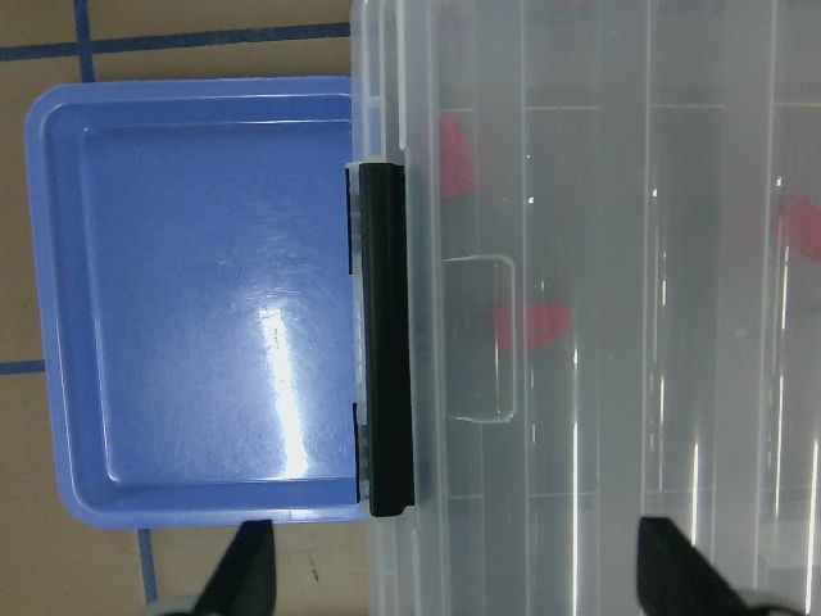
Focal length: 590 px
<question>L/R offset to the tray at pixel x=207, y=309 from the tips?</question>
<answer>Roughly 17.4 centimetres left.</answer>
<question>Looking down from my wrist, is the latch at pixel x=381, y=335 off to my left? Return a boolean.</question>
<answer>true</answer>
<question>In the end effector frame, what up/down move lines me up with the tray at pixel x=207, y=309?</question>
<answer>Go 2.6 centimetres up.</answer>
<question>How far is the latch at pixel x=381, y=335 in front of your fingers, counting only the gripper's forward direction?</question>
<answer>13.9 centimetres ahead.</answer>
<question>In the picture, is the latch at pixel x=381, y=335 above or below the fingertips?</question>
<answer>The latch at pixel x=381, y=335 appears above the fingertips in the picture.</answer>
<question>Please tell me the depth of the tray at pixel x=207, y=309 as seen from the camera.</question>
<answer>Approximately 46.3 centimetres.</answer>
